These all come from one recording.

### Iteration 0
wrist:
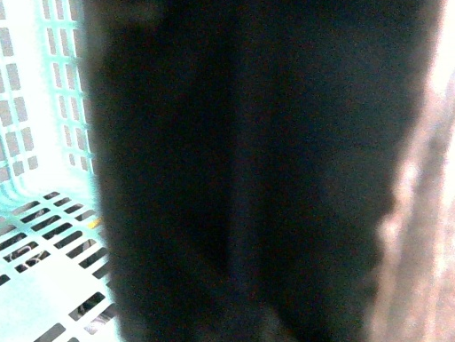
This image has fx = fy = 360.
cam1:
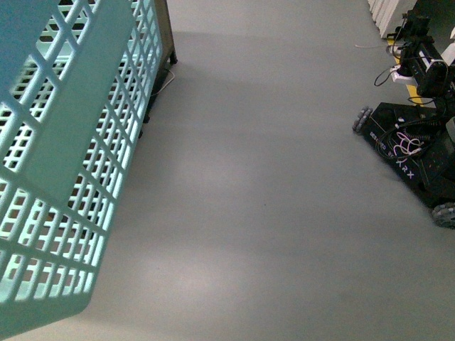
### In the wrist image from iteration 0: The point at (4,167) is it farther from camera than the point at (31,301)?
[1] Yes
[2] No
[1]


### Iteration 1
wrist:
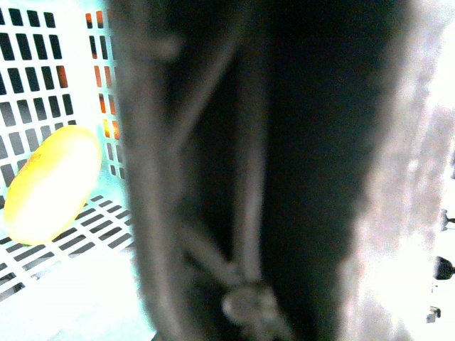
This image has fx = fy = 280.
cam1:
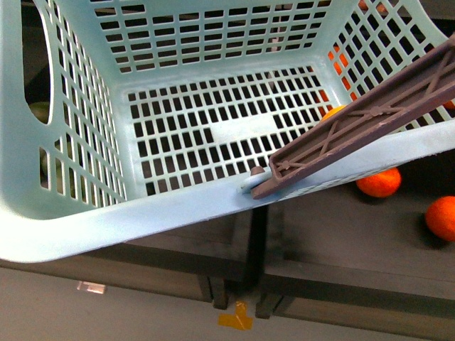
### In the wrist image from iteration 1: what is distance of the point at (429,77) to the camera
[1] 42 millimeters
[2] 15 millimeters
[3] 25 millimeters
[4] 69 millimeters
[4]

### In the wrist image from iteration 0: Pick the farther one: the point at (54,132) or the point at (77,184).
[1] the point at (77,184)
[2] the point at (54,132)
[2]

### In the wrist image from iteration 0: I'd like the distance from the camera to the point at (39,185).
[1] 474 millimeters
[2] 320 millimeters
[2]

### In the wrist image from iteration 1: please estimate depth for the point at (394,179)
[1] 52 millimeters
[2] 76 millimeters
[2]

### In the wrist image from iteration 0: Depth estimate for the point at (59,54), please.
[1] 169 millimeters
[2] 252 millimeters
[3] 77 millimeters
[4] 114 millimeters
[2]

